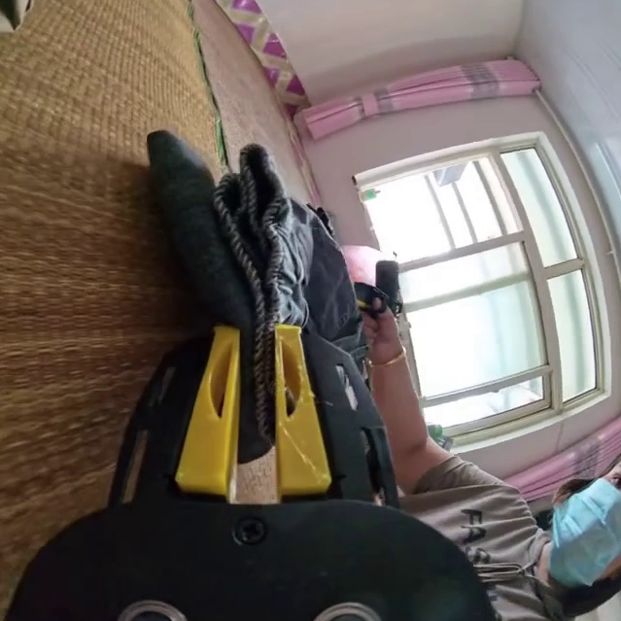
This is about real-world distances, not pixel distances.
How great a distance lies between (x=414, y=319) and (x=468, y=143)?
1.889 meters

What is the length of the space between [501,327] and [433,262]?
0.984 metres

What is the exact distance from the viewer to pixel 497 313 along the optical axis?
249.7 centimetres

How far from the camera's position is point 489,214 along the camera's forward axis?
2477 mm

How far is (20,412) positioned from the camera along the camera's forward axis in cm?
7.7

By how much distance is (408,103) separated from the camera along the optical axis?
2271mm

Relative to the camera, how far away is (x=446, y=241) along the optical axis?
8.451 feet

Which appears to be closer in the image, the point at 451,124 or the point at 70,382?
the point at 70,382

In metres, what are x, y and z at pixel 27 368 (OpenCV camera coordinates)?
(-0.140, 0.029, 0.087)

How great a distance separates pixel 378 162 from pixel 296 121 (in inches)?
38.21

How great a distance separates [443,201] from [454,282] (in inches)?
32.50

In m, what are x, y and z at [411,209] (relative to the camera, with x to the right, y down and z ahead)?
(1.048, -1.010, 2.630)

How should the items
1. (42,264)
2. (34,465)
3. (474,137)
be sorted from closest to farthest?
(34,465) → (42,264) → (474,137)

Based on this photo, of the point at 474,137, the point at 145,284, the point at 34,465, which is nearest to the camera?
the point at 34,465

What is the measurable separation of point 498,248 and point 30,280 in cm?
319.2

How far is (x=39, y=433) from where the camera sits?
0.083m

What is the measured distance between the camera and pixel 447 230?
2.570 meters

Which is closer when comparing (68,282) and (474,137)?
(68,282)

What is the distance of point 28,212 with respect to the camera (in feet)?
0.321

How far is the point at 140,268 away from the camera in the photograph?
187 millimetres

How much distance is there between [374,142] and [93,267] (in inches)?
117.44

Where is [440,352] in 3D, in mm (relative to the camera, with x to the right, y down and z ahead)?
(1322, 404, 2626)

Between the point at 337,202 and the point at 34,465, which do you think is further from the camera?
the point at 337,202
